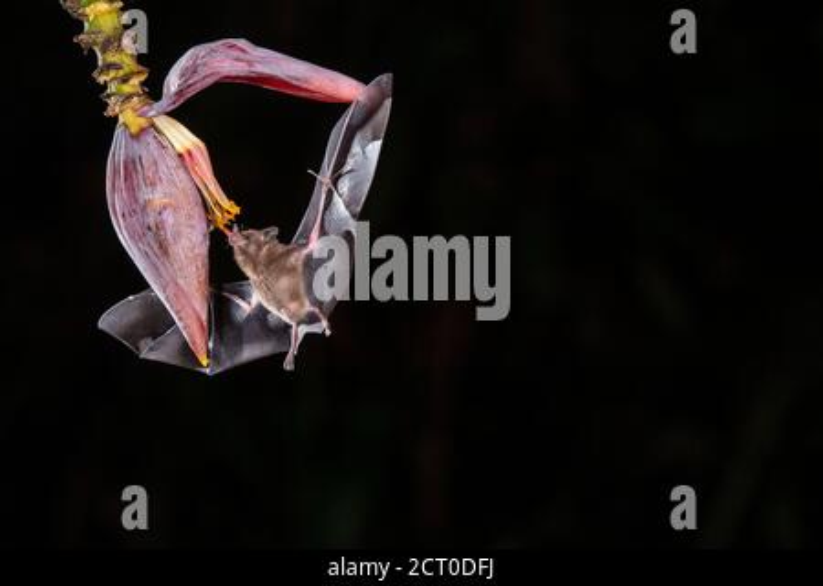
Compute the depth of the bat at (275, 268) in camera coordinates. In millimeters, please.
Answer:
approx. 1102 mm
